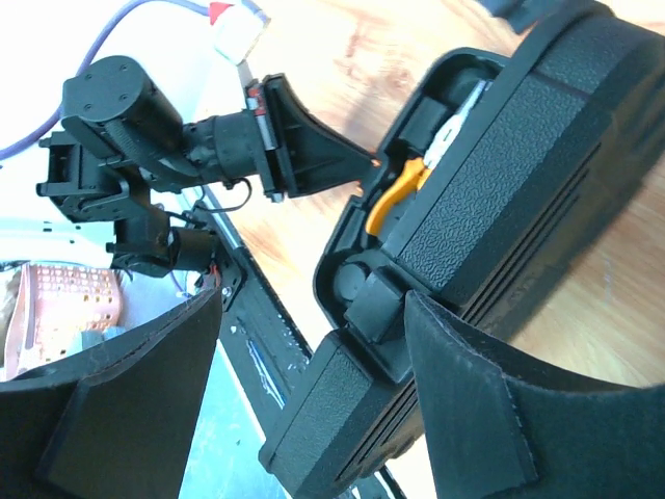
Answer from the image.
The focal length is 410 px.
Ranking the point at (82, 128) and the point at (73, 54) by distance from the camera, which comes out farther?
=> point at (73, 54)
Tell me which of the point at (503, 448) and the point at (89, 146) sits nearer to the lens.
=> point at (503, 448)
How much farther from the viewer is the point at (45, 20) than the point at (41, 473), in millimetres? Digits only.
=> 520
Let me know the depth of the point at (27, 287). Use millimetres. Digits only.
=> 766
